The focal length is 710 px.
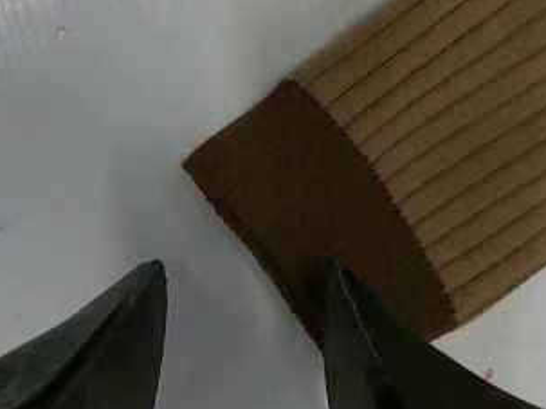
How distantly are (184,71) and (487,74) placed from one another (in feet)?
0.211

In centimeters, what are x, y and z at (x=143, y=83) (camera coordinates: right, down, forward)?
(-2.7, -2.5, 14.8)

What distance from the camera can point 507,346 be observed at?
175 millimetres

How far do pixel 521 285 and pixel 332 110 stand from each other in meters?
0.065

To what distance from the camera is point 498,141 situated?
0.154m

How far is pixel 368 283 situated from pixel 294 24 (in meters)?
0.059

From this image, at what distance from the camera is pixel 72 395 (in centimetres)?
8.4

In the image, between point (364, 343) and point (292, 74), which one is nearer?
point (364, 343)

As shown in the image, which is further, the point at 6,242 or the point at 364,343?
the point at 6,242

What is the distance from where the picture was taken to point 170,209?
0.155 meters

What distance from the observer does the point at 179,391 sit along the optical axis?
0.167 metres

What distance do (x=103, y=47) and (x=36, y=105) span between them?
0.060 ft

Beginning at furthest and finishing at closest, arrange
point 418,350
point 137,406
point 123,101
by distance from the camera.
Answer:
1. point 123,101
2. point 137,406
3. point 418,350

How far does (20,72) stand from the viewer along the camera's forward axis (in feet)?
0.473

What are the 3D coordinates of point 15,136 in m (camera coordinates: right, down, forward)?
(-0.054, -0.014, 0.147)

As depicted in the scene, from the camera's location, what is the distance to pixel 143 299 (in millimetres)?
126

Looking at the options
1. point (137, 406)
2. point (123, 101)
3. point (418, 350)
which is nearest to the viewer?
point (418, 350)

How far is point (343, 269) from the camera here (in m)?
0.143

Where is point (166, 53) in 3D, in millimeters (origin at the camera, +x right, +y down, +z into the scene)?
(-22, -32, 147)

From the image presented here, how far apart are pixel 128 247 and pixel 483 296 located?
81 millimetres

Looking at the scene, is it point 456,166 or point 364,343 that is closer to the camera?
point 364,343

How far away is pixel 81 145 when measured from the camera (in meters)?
0.149

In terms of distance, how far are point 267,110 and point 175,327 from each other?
54mm
